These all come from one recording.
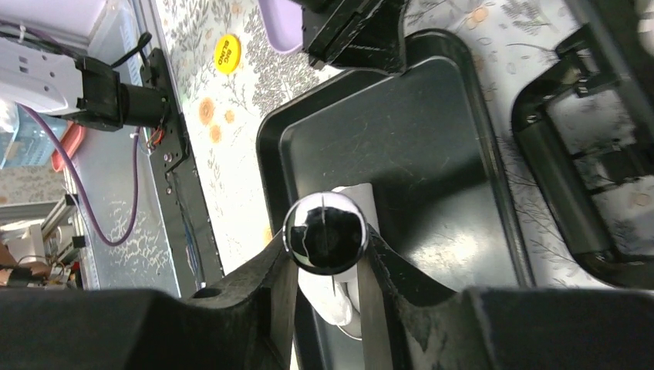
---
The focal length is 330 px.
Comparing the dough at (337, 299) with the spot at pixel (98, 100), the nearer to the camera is the dough at (337, 299).
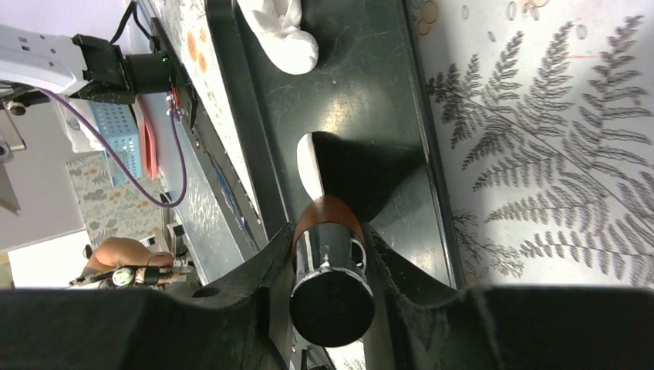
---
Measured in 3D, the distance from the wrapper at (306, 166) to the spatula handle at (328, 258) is 7 in.
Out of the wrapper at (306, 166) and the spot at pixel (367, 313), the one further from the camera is the wrapper at (306, 166).
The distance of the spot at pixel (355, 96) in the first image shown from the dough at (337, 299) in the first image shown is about 8 in.
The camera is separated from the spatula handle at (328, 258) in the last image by 4 in.
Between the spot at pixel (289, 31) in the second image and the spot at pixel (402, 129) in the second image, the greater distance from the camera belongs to the spot at pixel (289, 31) in the second image.
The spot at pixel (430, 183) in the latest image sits 7 in from the camera.
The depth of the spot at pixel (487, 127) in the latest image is 6 in.
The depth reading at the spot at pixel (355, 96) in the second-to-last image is 13 in.
